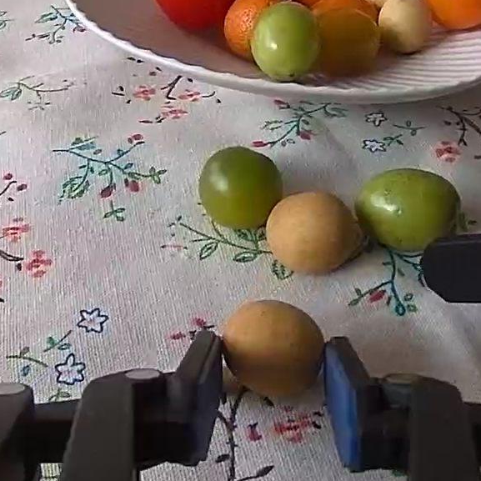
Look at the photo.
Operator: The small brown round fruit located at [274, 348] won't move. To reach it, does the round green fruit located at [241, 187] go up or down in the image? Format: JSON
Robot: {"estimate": "down"}
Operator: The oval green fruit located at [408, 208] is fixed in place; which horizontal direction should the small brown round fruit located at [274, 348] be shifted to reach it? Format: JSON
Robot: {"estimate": "right"}
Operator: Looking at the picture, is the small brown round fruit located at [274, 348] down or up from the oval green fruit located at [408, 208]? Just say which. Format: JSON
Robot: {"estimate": "down"}
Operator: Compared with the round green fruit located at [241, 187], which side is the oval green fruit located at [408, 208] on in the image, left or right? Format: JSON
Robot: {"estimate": "right"}
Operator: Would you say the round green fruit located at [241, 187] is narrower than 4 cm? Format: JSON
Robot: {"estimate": true}
